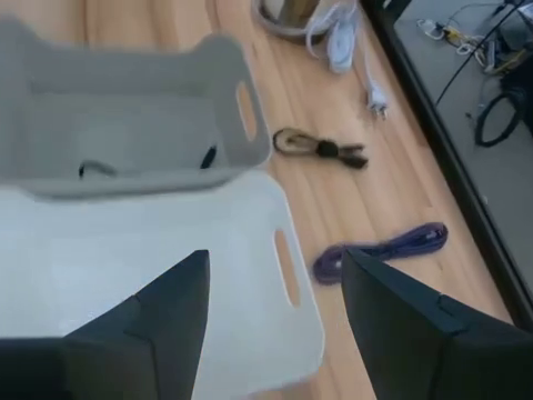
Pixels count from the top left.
- What direction, left or right, puts the gripper in line with the white bin located at <116, 279>?
- left
- Going 20 centimetres along the direction the fingers point: short of the white bin located at <116, 279> still?
- no
- From the hand camera, give the white bin located at <116, 279>'s vertical offset from the gripper centerline.
- 9 centimetres down
